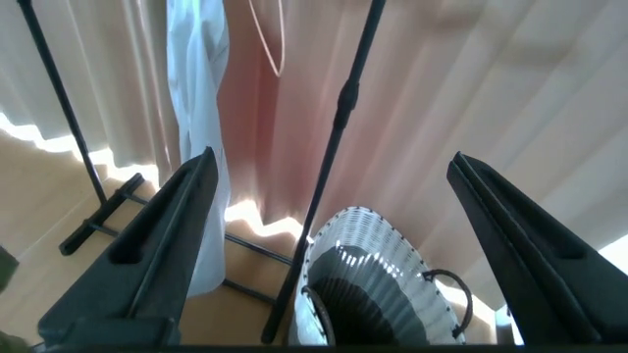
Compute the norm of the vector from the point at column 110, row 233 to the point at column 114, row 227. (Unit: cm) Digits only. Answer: 3.3
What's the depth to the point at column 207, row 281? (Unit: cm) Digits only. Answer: 83.7
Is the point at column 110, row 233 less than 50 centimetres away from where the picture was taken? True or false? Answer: false
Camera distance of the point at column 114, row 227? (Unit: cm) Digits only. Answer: 116.0
